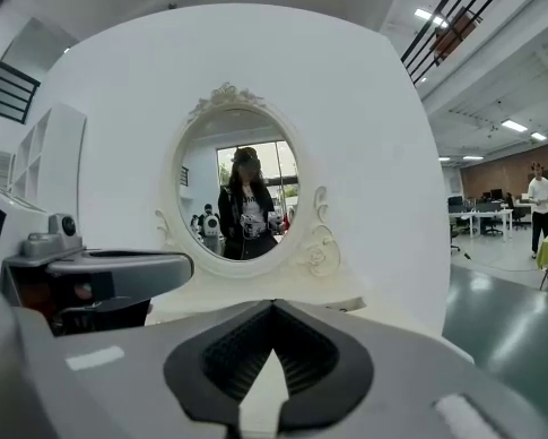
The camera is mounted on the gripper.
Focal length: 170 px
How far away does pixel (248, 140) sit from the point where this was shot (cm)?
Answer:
57.8 cm
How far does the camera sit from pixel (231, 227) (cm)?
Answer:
59.1 cm
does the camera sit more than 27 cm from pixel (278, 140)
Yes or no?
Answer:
yes
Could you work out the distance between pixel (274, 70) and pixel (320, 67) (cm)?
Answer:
19.6 cm
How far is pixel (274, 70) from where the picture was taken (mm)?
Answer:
536 mm
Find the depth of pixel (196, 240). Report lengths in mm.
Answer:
582 mm
